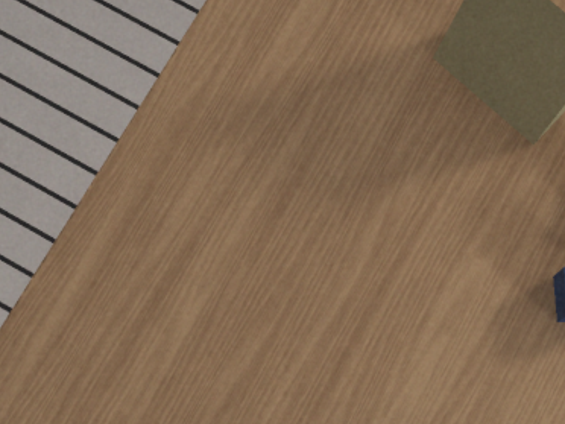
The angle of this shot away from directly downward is 15°.
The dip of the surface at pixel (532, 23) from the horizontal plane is 74°.
